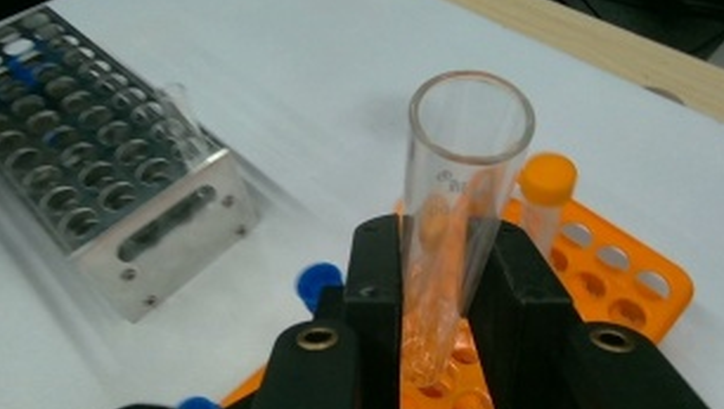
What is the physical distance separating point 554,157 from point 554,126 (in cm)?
20.9

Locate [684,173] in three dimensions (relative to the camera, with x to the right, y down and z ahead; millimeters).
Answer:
(227, -22, 351)

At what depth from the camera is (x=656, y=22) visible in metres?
1.578

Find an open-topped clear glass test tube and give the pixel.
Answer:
(457, 211)

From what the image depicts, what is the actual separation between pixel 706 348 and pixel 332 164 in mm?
265

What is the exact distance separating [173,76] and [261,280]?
0.240 metres

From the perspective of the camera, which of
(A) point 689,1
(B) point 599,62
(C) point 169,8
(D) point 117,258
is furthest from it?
(A) point 689,1

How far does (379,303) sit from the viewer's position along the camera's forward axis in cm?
7.3

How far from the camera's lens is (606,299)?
24.9cm

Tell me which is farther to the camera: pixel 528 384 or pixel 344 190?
pixel 344 190

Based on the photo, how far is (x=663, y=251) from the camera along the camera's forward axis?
31.4cm

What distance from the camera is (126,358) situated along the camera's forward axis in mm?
306

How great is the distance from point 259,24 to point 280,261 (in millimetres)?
280

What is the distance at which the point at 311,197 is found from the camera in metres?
0.370

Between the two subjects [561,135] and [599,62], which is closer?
[561,135]

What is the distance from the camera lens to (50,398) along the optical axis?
0.294m

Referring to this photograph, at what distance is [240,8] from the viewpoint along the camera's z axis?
1.749 ft

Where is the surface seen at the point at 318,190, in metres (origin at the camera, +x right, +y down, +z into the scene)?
(-0.031, -0.010, 0.372)
